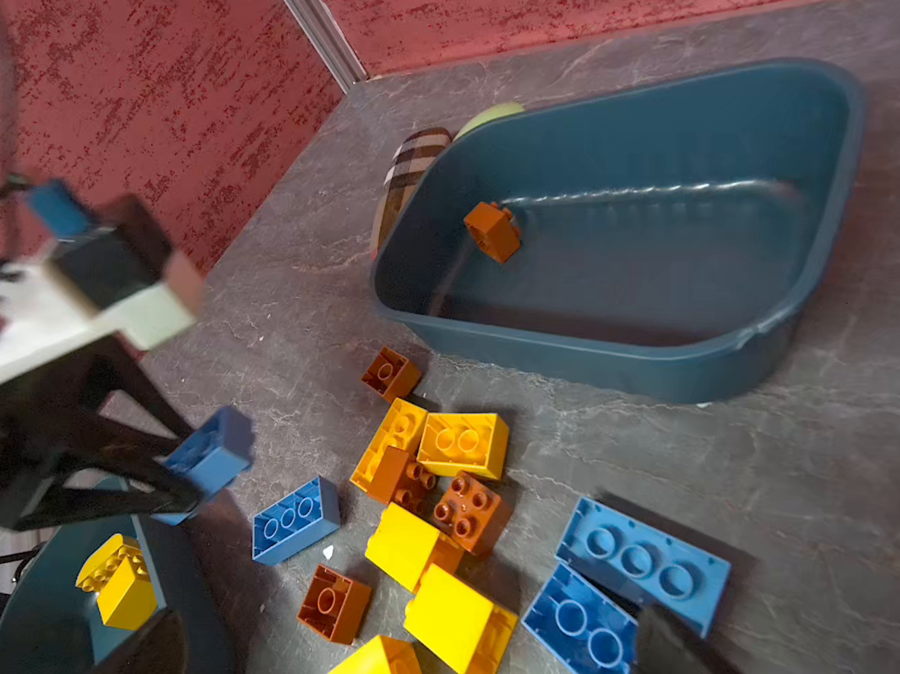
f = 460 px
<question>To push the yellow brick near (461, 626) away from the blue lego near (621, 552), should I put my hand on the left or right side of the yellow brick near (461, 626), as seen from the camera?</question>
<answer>right</answer>
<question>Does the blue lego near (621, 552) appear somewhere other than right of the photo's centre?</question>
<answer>no</answer>
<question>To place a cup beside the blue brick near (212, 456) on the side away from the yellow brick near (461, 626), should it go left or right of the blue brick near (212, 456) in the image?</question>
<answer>left</answer>
